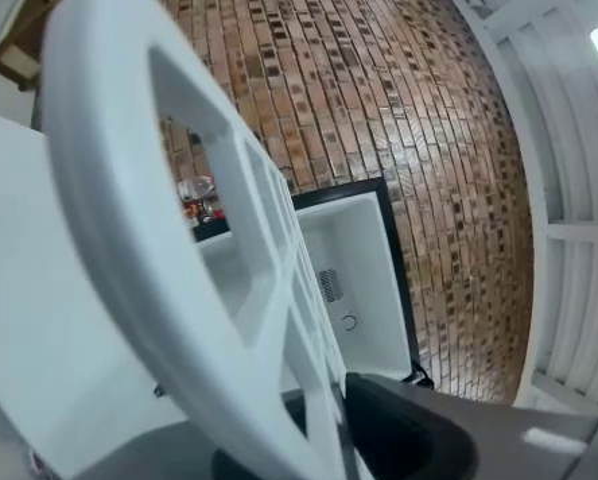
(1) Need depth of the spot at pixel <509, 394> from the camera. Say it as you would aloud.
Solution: seventy-eight centimetres
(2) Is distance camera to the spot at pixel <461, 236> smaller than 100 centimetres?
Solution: yes
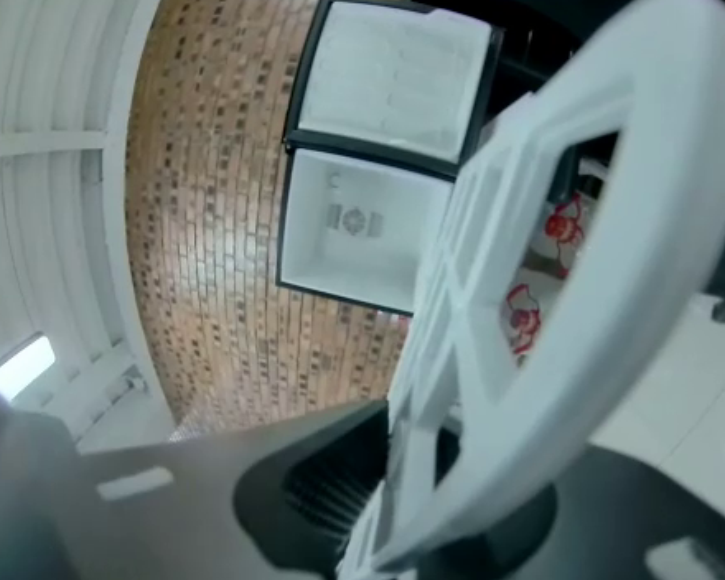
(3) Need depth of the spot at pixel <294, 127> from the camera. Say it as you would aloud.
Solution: fifty-two centimetres
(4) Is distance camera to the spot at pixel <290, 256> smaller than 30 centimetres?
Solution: no
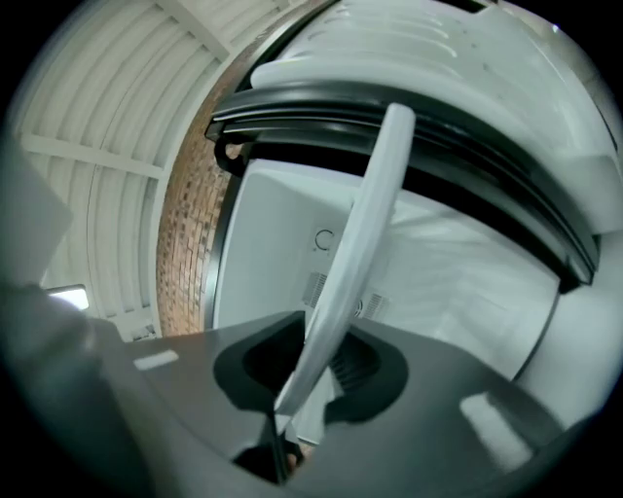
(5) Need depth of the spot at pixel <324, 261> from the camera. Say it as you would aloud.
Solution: thirty-two centimetres
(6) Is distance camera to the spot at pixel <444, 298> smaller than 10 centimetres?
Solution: no
